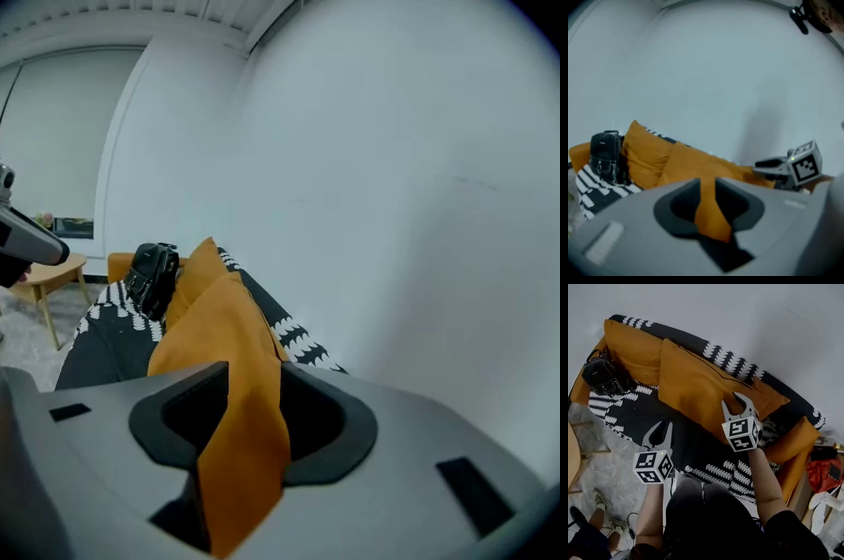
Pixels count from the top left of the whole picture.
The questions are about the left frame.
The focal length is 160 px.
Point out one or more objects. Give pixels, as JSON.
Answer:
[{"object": "cushion", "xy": [222, 319]}]

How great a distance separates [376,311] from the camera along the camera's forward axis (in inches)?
10.30

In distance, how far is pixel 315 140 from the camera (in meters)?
0.374

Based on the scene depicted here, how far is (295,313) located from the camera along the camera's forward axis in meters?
0.414

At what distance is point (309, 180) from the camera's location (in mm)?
397

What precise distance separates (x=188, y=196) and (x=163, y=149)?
47.4cm

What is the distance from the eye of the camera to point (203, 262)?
23.88 inches

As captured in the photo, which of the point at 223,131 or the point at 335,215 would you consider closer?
the point at 335,215

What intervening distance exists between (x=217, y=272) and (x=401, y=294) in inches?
19.55

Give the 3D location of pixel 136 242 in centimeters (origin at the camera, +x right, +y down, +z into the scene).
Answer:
(-122.3, -33.8, 109.7)

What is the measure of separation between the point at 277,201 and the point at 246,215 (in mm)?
209

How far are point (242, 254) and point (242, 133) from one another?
0.821 metres

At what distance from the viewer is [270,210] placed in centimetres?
52.9

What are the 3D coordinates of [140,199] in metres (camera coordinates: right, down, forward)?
(-1.131, -0.684, 0.998)

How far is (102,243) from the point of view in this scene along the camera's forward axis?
3.126ft

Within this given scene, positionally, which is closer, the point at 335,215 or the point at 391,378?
the point at 391,378

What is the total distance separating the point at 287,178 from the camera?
462 millimetres

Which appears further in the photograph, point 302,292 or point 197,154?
point 197,154
